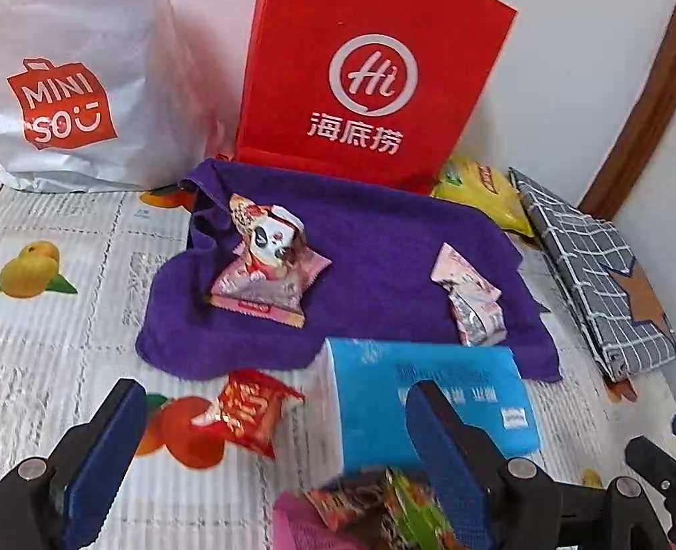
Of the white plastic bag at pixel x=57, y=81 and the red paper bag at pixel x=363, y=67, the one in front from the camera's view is the white plastic bag.
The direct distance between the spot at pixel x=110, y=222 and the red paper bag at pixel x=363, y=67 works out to 28 cm.
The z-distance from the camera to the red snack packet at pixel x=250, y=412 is 24 cm.
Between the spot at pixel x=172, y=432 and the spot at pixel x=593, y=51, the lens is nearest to the spot at pixel x=172, y=432.
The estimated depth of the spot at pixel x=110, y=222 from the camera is 33 cm.
